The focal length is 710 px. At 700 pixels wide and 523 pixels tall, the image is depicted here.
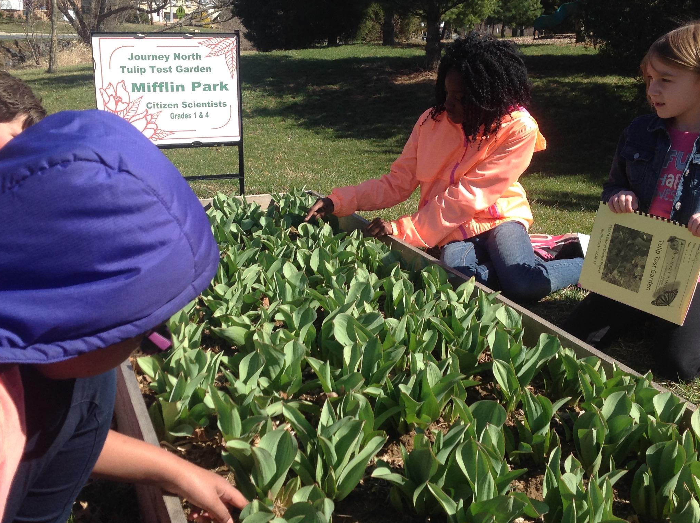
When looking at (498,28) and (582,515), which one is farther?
(498,28)

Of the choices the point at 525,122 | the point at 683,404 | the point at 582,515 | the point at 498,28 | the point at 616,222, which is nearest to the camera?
the point at 582,515

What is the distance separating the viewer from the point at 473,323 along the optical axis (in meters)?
2.89

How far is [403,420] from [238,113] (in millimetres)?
3725

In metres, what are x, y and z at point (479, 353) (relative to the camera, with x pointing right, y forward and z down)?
(0.50, 2.75, 0.35)

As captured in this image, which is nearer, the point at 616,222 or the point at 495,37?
the point at 616,222

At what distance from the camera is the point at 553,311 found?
406 centimetres

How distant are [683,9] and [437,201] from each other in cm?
771

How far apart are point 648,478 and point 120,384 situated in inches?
68.5

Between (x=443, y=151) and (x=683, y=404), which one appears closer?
(x=683, y=404)

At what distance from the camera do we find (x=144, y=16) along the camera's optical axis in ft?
180

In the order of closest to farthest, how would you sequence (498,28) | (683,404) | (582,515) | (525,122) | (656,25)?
(582,515), (683,404), (525,122), (656,25), (498,28)

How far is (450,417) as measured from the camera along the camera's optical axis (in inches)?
96.9

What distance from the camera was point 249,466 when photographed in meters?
2.03

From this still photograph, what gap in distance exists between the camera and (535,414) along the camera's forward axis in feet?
7.41

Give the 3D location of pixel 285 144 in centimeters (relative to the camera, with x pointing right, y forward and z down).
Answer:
(-102, 1117, -184)

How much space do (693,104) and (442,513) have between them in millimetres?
2213

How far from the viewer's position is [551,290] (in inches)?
158

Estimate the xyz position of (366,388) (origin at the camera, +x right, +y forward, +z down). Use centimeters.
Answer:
(5, 235, 42)

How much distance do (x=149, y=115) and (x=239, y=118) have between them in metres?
0.68

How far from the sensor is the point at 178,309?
1.13m

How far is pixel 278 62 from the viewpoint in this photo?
18.6 m

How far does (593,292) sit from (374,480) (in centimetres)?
167
